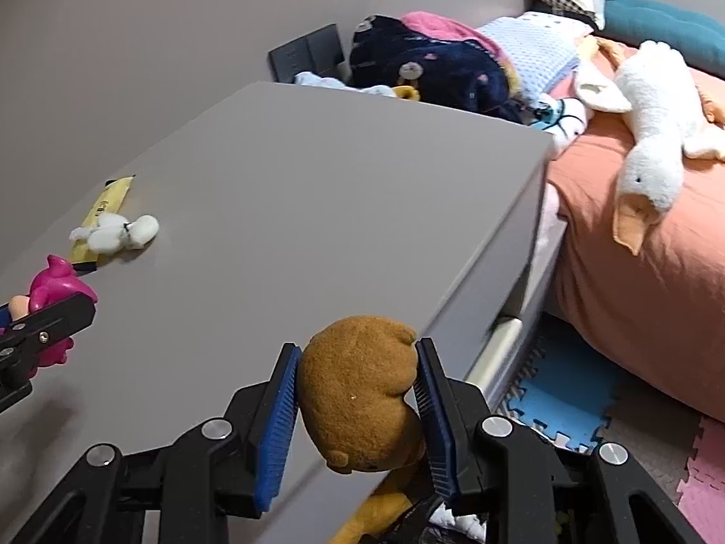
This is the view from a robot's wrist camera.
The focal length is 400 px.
Q1. Width of the brown plush toy at (357, 369) please. In cm, please.
A1. 2.9

Q2. Compare the depth of the brown plush toy at (357, 369) and the white goose plush at (669, 122); which is closer to the camera?
A2. brown plush toy

